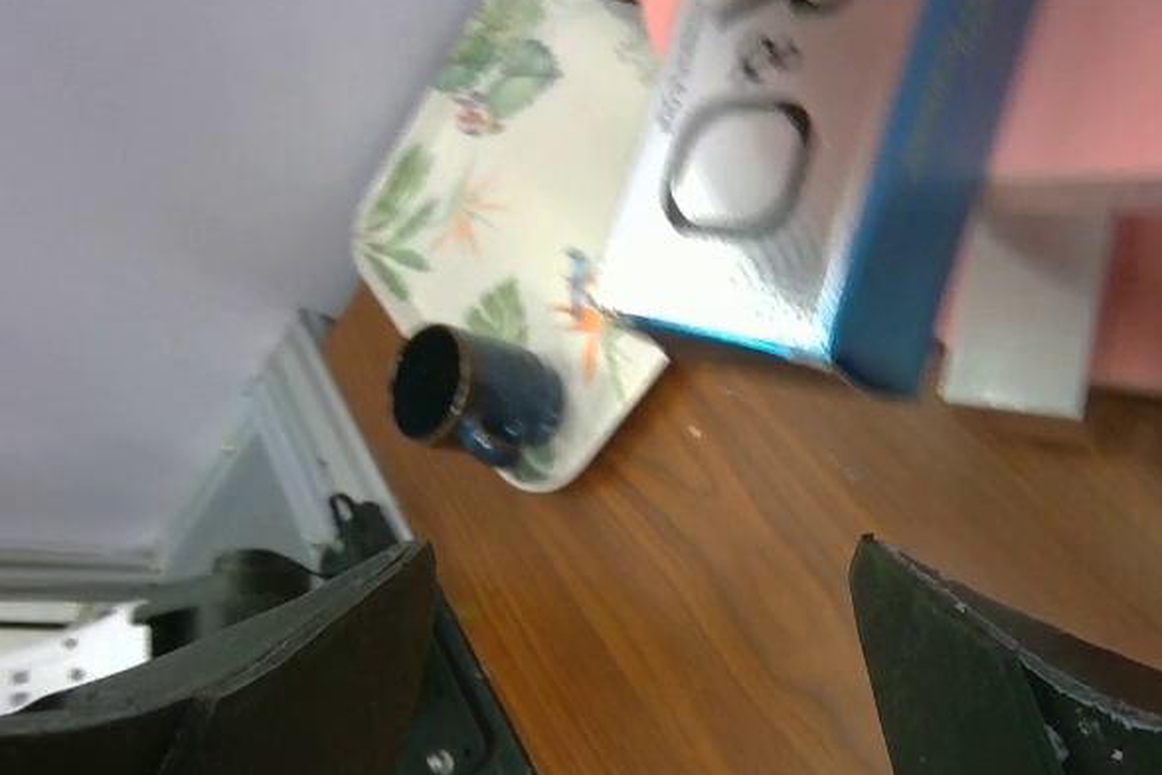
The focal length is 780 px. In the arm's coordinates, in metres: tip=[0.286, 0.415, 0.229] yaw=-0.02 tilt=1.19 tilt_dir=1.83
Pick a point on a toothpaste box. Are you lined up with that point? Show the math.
Toothpaste box: at (811, 167)
Going straight down, the gripper lands at: (931, 600)
Gap right in the image ≈ 0.046 m, ignoring height (the point only appears left of the landing spot because of the viewpoint)
Gap up in the image ≈ 0.055 m
Image right, in the arm's axes = (cos(yaw), sin(yaw)) = (cos(-0.02), sin(-0.02)) = (1.000, -0.020)
Image up, in the arm's axes = (-sin(yaw), cos(yaw)) = (0.020, 1.000)
Move = gap right * image right + gap up * image up = 0.046 * (1.000, -0.020) + 0.055 * (0.020, 1.000) = (0.047, 0.054) m
New position = tip + move = (0.286, 0.415) + (0.047, 0.054) = (0.333, 0.469) m
Distance to move = sqrt(0.047^2 + 0.054^2) = 0.072 m
Lined up (within 0.02 m)? 0.072 >= 0.02, so no
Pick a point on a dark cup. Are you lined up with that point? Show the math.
Dark cup: at (477, 394)
Going straight down, the gripper lands at: (931, 600)
Gap right in the image ≈ -0.191 m
Gap up in the image ≈ 0.102 m
Image right, in the arm's axes = (cos(yaw), sin(yaw)) = (cos(-0.02), sin(-0.02)) = (1.000, -0.020)
Image up, in the arm's axes = (-sin(yaw), cos(yaw)) = (0.020, 1.000)
Move = gap right * image right + gap up * image up = -0.191 * (1.000, -0.020) + 0.102 * (0.020, 1.000) = (-0.189, 0.106) m
New position = tip + move = (0.286, 0.415) + (-0.189, 0.106) = (0.097, 0.521) m
Distance to move = sqrt((-0.189)^2 + 0.106^2) = 0.217 m
Lined up (within 0.02 m)? 0.217 >= 0.02, so no
